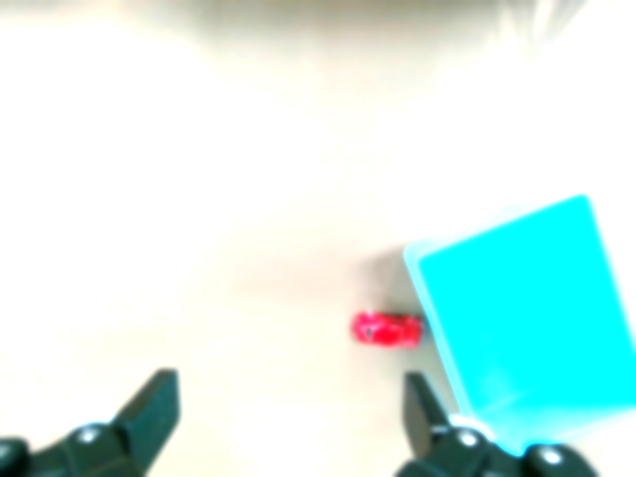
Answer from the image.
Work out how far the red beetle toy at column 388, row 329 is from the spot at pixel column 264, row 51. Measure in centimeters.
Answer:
44.2
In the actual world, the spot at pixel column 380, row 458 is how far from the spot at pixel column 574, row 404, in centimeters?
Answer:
31.3
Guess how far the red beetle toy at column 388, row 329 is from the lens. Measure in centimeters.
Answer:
57.4
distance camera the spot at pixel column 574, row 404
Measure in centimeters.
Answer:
56.9
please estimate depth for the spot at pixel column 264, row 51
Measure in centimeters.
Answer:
54.4
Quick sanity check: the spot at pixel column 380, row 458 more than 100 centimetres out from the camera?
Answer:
No
